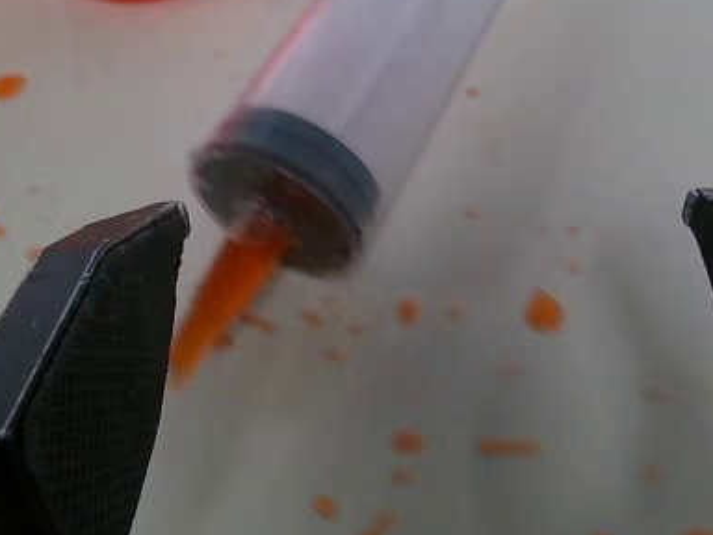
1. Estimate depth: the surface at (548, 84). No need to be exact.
17 cm.
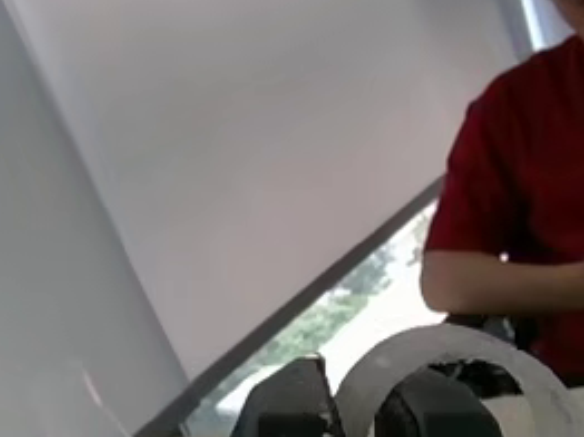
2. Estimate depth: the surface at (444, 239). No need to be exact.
111 cm.
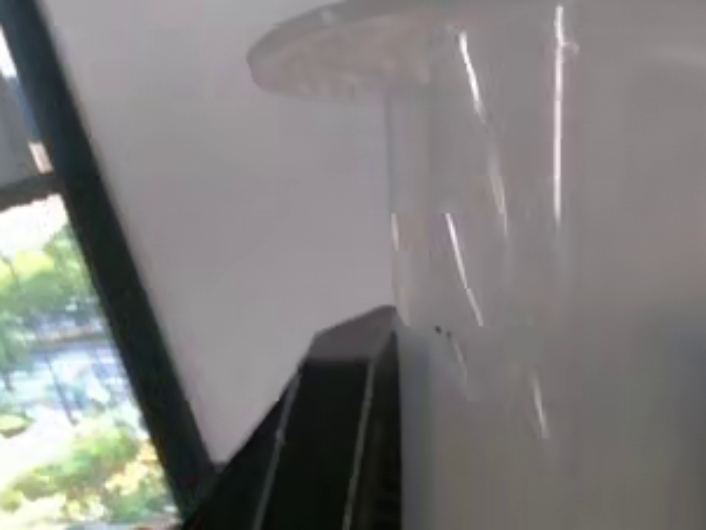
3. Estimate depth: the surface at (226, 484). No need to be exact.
7 cm.
